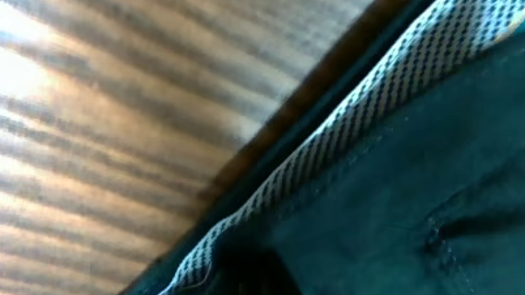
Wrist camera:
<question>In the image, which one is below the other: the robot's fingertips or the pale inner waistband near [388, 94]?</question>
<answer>the robot's fingertips</answer>
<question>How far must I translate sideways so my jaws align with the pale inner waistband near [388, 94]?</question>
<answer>right: 0.026 m</answer>
